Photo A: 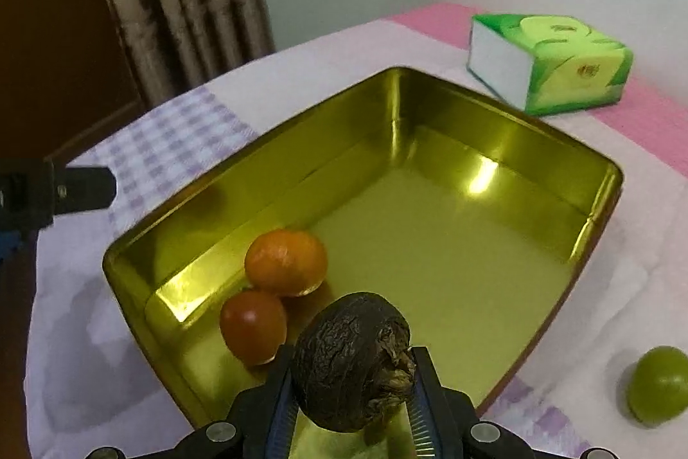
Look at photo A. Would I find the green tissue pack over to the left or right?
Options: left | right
right
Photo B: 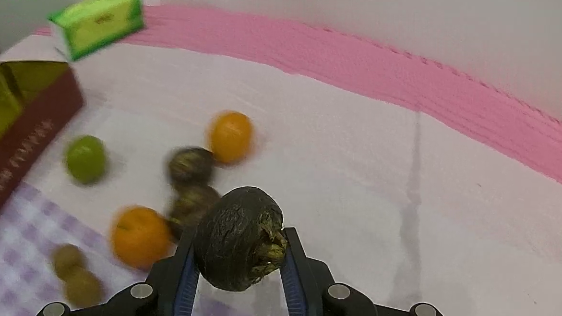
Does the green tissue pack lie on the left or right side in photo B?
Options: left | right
left
